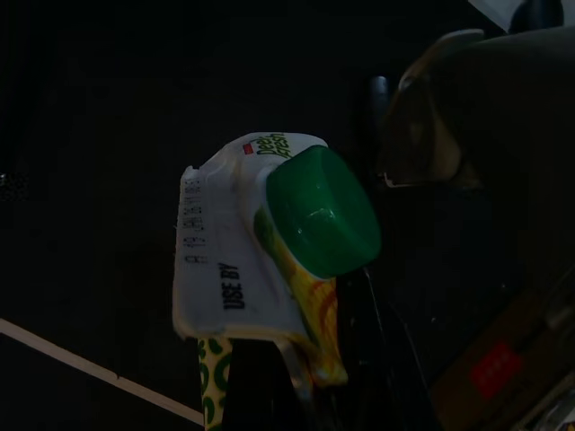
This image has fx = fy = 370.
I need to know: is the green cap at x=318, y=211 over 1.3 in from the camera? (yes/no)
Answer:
Yes.
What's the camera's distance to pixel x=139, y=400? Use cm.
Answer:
63.6 cm.
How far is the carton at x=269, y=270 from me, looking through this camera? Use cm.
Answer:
6.6 cm.
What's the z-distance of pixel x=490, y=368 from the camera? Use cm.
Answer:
72.2 cm.
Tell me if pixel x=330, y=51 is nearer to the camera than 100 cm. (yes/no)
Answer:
Yes.
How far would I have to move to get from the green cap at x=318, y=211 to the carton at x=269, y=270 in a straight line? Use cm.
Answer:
1.4 cm.
